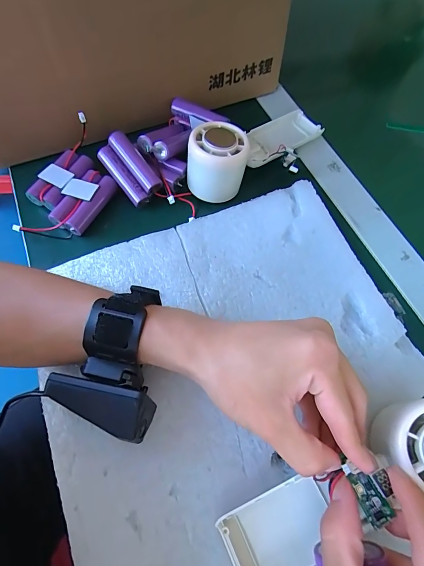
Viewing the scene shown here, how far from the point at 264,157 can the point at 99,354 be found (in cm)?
24.6

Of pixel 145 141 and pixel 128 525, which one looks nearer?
pixel 128 525

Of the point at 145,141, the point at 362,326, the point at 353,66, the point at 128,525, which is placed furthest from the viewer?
the point at 353,66

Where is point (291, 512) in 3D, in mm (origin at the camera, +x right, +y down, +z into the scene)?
(49, 141, 204)

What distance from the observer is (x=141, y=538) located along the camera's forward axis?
0.676 feet

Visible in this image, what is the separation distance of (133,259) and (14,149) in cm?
17.8

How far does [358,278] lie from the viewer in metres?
0.291

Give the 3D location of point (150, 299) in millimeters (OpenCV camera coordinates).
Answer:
(-43, 11, 233)

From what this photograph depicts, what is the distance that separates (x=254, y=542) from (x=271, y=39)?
1.529 feet

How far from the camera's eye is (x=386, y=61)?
130.6 centimetres

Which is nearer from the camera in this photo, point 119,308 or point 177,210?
point 119,308

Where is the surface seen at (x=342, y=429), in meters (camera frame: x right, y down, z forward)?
(0.072, 0.081, 0.183)

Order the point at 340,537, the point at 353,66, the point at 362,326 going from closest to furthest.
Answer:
1. the point at 340,537
2. the point at 362,326
3. the point at 353,66

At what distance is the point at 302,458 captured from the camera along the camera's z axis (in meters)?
0.175

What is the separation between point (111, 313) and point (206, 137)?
0.188 m

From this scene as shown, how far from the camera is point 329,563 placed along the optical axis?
162 millimetres

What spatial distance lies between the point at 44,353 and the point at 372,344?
0.804 ft

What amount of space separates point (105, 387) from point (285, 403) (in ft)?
0.368

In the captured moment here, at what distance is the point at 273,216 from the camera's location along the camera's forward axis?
0.316 metres

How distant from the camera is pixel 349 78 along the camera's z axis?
146.2cm

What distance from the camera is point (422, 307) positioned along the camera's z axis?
294 millimetres

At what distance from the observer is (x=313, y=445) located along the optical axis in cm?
17.9
